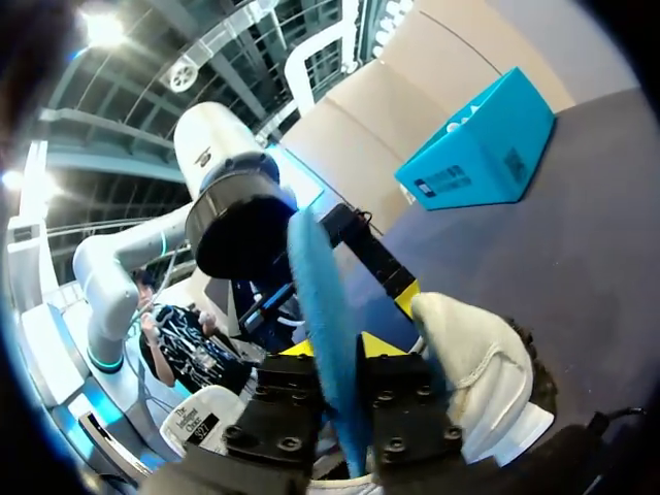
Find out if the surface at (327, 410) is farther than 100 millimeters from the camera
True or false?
false

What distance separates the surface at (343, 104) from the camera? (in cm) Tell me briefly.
The surface at (343, 104) lies at roughly 173.1 centimeters from the camera.

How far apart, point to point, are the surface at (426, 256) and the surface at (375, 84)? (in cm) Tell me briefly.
From the surface at (426, 256) to the surface at (375, 84) it is 213.0 centimeters.

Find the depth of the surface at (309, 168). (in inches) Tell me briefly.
From the viewpoint of this photo, the surface at (309, 168) is 73.7 inches away.

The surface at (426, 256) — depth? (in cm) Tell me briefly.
The distance between the lens and the surface at (426, 256) is 40.1 centimeters.

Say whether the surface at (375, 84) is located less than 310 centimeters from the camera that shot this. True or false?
true

